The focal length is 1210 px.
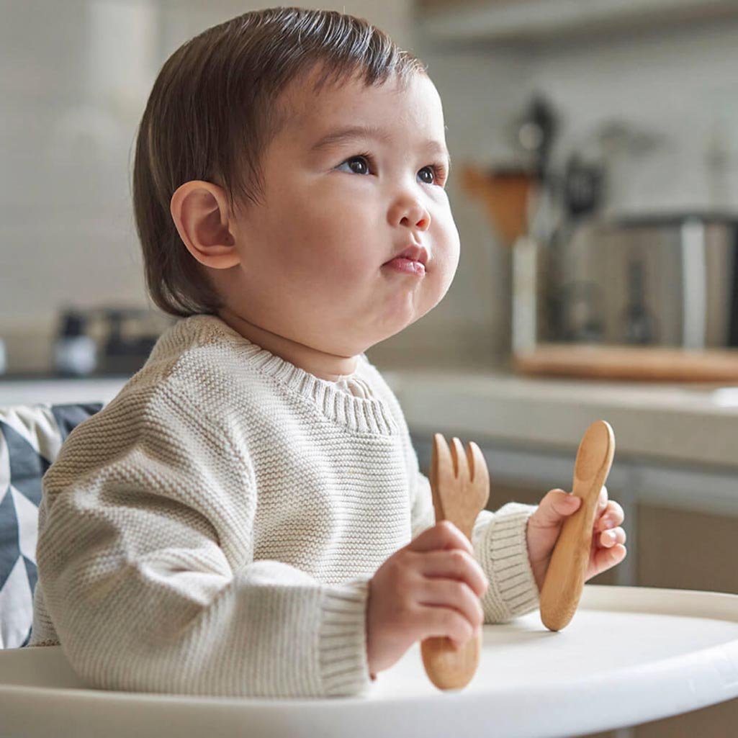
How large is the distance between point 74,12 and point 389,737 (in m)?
1.94

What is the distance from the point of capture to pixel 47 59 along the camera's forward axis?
218cm

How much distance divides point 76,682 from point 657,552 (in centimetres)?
118

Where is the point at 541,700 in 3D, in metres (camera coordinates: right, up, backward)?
(0.08, -0.15, -0.56)

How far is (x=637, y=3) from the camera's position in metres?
2.25

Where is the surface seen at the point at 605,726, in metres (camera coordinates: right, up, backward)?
(0.11, -0.17, -0.57)

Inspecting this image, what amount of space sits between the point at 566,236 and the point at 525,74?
1.84 feet

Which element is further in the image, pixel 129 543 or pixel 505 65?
pixel 505 65

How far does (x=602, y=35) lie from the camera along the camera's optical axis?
2678mm

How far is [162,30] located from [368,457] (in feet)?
5.68

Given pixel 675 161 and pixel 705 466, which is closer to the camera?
pixel 705 466

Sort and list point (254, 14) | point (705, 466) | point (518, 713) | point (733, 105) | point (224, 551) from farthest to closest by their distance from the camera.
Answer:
point (733, 105)
point (705, 466)
point (254, 14)
point (224, 551)
point (518, 713)

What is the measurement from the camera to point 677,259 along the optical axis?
221cm

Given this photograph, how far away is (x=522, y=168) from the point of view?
252 cm

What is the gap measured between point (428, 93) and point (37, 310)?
1536mm

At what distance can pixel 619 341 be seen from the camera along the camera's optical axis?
92.1 inches

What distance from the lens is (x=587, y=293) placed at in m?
2.40

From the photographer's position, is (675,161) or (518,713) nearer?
(518,713)

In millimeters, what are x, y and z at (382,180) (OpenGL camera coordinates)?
(8, 116, -747)

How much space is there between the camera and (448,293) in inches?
109

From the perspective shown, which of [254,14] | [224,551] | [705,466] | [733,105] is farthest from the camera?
[733,105]

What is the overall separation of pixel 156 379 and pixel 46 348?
1.55 m

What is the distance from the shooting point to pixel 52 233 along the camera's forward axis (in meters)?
2.20
